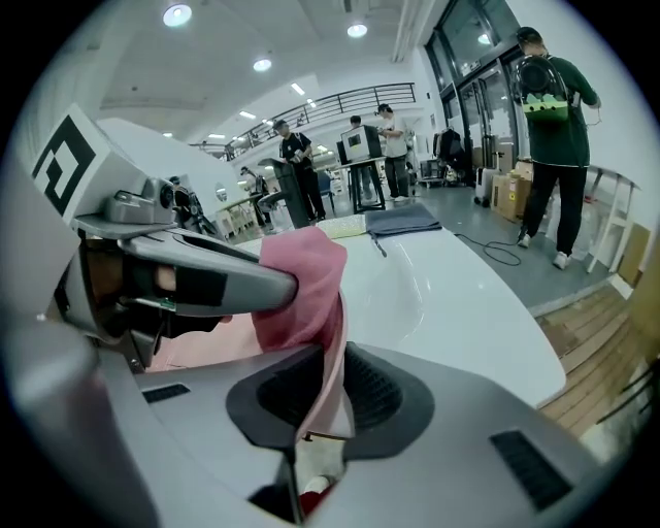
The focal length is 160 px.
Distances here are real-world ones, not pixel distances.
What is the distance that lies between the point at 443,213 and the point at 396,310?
2.137 m

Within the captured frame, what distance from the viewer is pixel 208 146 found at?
346.8cm

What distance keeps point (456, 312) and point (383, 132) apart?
111.34 inches

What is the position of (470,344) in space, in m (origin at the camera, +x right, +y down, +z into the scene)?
(0.113, 0.065, 0.096)

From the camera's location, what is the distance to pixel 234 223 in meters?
3.316

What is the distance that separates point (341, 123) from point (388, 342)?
17.863 feet

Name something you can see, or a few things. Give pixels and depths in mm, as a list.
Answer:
- cloth [305,276]: 111 mm

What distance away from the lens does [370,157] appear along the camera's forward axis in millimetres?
1744

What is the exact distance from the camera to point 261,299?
88 mm

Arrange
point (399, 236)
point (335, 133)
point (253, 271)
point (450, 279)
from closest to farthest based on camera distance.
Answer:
1. point (253, 271)
2. point (450, 279)
3. point (399, 236)
4. point (335, 133)

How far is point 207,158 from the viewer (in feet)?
9.557

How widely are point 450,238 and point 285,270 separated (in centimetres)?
26.2

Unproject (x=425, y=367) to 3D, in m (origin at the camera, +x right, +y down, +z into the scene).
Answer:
(0.079, 0.088, 0.110)

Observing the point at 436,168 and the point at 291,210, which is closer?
the point at 291,210

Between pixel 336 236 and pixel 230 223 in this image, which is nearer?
pixel 336 236

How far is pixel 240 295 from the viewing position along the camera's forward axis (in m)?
0.077

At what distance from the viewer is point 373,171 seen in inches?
77.41

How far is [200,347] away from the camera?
141 millimetres
